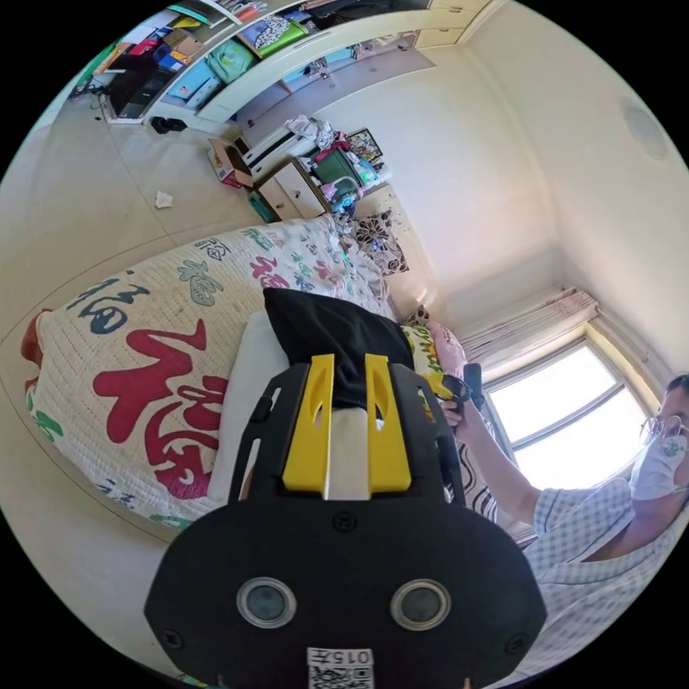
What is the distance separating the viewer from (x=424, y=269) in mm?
2818

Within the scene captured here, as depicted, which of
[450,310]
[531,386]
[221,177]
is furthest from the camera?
[450,310]

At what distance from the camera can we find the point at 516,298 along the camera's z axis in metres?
2.79

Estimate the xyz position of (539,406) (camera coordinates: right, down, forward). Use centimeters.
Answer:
(247.4, 77.7, 199.9)

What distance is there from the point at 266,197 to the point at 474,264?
2.87 meters

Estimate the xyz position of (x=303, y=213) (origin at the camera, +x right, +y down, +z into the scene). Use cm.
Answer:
(-47.4, -147.1, 216.5)

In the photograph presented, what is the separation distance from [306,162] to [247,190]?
29.98 inches

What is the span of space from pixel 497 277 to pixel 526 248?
0.68m

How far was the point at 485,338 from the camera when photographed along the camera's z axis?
287.5 cm

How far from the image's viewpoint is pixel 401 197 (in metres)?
2.33

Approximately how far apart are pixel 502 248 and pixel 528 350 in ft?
4.87

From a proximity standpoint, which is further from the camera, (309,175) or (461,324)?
(461,324)

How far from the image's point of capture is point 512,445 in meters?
1.91

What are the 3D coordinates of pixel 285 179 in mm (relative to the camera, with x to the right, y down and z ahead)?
(-668, -1824, 1949)

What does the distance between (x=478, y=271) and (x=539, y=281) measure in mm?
1182

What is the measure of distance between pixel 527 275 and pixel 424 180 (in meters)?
2.12

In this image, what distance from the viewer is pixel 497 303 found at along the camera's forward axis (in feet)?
9.53

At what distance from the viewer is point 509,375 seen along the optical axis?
2492mm

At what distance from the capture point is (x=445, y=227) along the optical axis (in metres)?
2.46

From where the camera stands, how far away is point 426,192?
2.24 metres

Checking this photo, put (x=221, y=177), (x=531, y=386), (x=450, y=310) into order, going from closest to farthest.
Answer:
(x=221, y=177), (x=531, y=386), (x=450, y=310)

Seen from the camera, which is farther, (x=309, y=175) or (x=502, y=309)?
(x=502, y=309)
